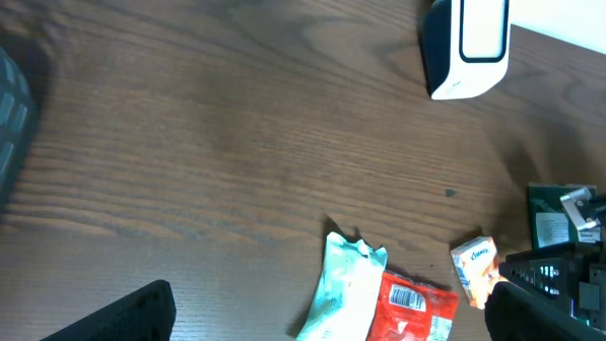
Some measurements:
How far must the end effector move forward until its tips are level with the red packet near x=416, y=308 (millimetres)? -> Around 196 mm to go.
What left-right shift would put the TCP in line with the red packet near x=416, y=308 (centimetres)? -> Probably 9.9 cm to the right.
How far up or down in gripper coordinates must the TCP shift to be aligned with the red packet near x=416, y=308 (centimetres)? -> Move the gripper 21.3 cm down.
